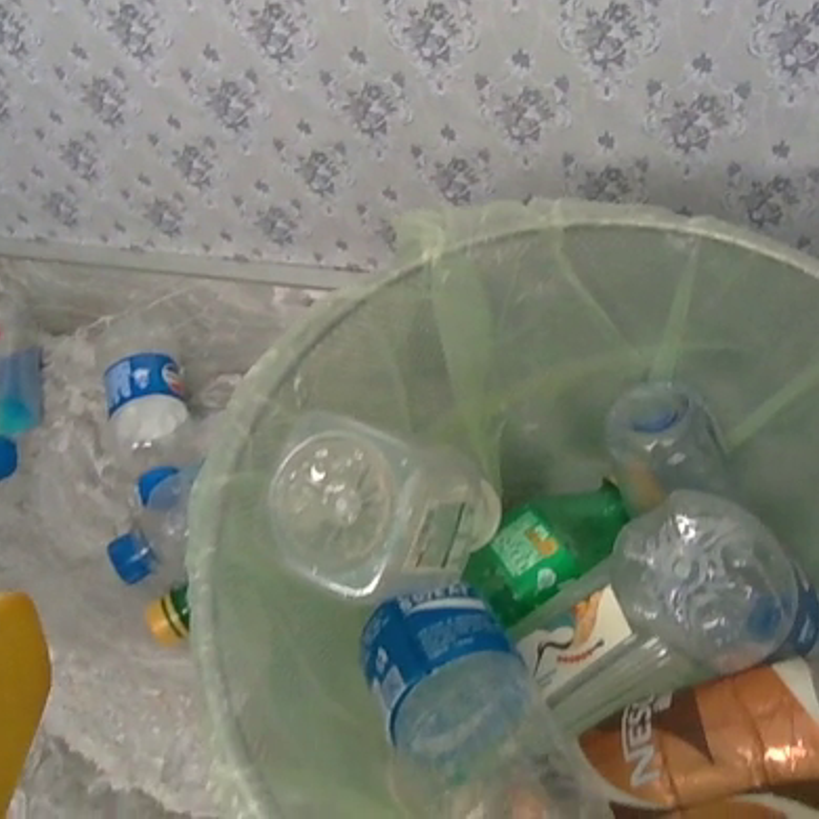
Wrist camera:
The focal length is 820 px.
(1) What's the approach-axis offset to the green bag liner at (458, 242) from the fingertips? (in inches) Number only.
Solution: 9.5
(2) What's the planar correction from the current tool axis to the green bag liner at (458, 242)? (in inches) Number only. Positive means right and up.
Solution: 0.3, -1.7
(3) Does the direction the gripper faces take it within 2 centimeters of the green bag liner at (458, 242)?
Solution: nope
